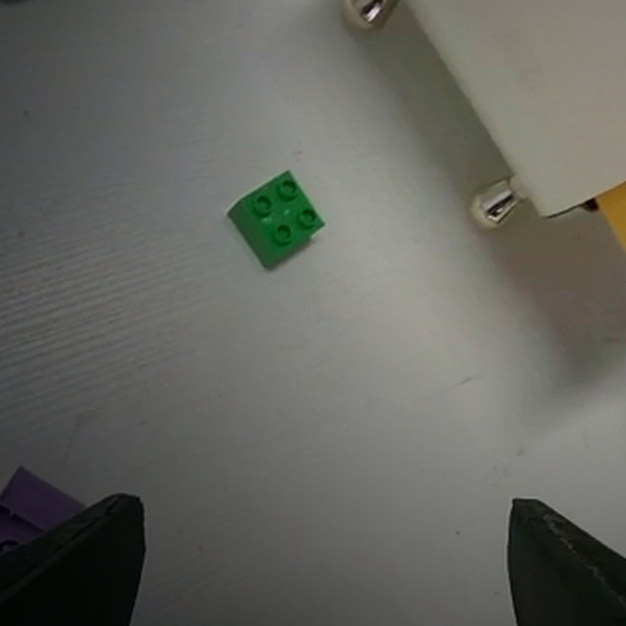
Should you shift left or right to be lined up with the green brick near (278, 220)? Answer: left
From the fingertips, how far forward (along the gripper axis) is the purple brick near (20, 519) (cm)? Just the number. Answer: 7.8
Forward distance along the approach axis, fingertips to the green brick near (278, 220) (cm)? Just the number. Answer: 22.1
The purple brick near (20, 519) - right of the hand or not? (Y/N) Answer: N
